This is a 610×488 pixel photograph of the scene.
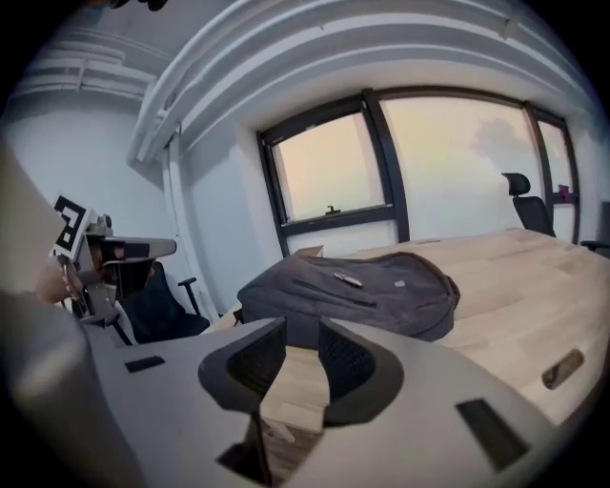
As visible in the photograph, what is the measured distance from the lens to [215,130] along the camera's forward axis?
0.841 meters

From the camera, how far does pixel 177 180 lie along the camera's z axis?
88.6 cm

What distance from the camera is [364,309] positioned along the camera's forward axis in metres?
0.235

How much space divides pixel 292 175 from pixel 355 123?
1.999 ft

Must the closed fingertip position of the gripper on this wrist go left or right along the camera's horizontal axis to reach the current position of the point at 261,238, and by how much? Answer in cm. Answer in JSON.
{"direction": "left", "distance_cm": 29.3}

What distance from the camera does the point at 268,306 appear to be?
243 mm

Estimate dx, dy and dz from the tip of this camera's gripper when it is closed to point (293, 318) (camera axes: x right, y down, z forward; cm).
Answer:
(-1.2, 6.2, 11.0)

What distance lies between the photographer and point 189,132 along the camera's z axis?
0.855 meters

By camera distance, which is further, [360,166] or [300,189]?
[300,189]

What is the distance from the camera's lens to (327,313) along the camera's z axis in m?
0.210

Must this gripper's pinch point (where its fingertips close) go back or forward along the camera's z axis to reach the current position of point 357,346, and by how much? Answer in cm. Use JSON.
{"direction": "back", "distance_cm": 4.3}

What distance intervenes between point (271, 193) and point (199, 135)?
0.878 m

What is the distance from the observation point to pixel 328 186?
39.61 inches

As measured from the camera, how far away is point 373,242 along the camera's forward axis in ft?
3.163

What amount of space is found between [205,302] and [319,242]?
1.141 meters

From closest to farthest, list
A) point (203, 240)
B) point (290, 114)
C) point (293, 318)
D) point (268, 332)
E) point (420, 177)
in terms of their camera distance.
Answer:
point (268, 332)
point (293, 318)
point (420, 177)
point (290, 114)
point (203, 240)

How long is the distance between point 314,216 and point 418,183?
0.772 metres

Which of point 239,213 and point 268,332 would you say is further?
point 239,213

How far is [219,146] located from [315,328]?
1290 millimetres

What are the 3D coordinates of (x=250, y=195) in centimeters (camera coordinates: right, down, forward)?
(-36.8, -34.3, 90.4)

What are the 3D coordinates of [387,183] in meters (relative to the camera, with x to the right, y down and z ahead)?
(0.529, -0.408, 0.809)

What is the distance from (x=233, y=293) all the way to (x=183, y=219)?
0.777m

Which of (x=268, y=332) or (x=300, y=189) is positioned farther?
(x=300, y=189)

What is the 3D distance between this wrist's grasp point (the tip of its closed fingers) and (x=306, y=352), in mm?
154

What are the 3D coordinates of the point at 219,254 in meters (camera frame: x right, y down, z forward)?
(-0.741, 0.061, 1.146)

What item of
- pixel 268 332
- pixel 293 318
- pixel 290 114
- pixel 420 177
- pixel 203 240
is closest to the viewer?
pixel 268 332

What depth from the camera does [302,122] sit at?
34.35 inches
